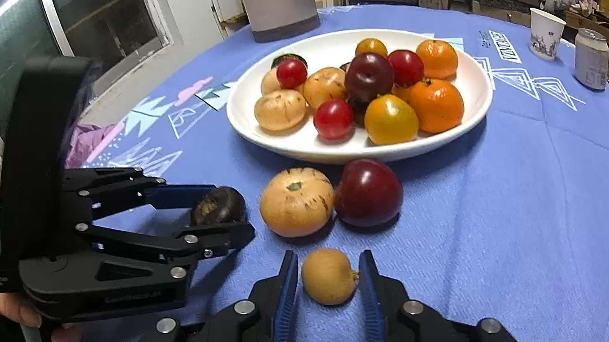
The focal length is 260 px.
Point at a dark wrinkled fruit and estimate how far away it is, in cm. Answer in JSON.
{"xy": [223, 205], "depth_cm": 16.3}
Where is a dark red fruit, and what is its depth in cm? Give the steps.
Location: (333, 119)
Edge pixels: (313, 120), (353, 120)
Apparent size = 353 - 313 = 40 px
Actual size: about 3.0 cm
Depth = focal length * actual size / apparent size = 260 * 3.0 / 40 = 19.5 cm
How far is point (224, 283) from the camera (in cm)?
14.9
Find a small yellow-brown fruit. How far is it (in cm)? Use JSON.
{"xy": [329, 277], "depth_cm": 11.2}
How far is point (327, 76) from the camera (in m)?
0.207
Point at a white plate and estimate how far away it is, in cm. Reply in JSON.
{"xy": [333, 48], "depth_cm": 31.1}
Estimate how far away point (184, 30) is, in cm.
109.2
